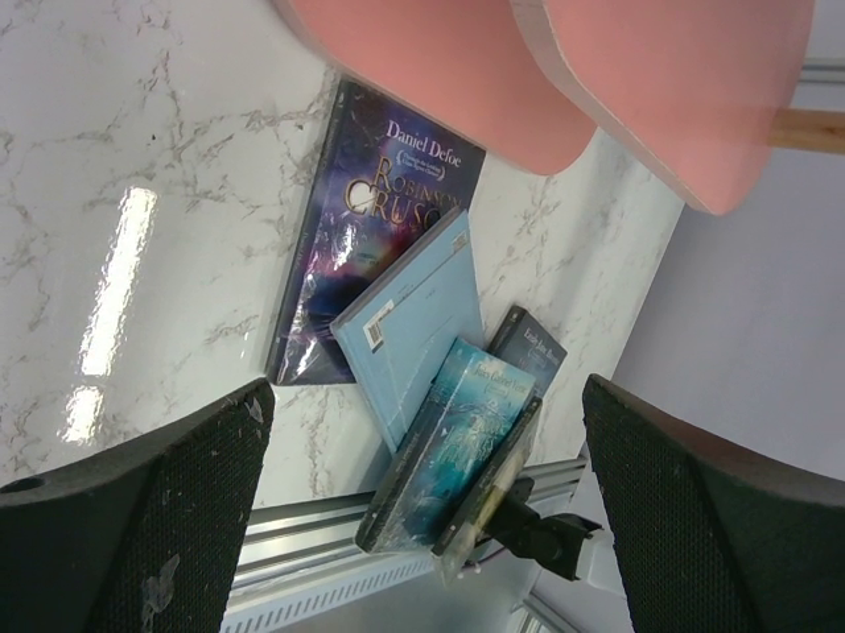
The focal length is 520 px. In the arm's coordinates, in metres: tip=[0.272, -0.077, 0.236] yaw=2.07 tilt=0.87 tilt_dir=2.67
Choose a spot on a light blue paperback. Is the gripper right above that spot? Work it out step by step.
Light blue paperback: at (398, 330)
Spot straight below the gripper: (152, 232)
Error right in the image ≈ 0.150 m
Error up in the image ≈ -0.101 m
Image right, in the arm's axes = (cos(yaw), sin(yaw)) = (cos(2.07), sin(2.07)) = (-0.479, 0.878)
Image up, in the arm's axes = (-sin(yaw), cos(yaw)) = (-0.878, -0.479)
Move = error right × image right + error up × image up = 0.150 × (-0.479, 0.878) + (-0.101) × (-0.878, -0.479) = (0.017, 0.180) m
Goal = tip + move = (0.272, -0.077) + (0.017, 0.180) = (0.289, 0.103) m
Distance to move = √(0.017² + 0.180²) = 0.181 m
Lined up (within 0.02 m)? 0.181 ≥ 0.02, so no
